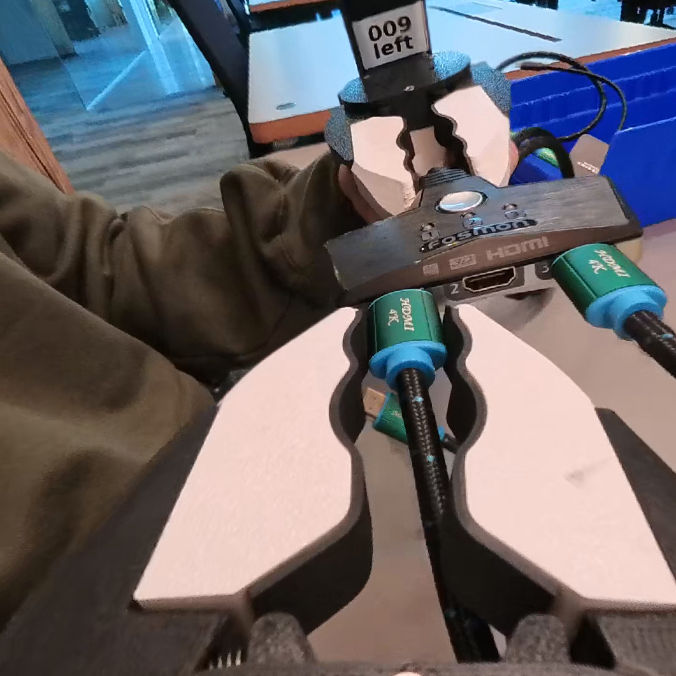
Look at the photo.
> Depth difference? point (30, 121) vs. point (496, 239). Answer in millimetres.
729 mm.
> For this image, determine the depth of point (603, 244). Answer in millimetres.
134 mm.
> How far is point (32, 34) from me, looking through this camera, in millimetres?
4816 mm.
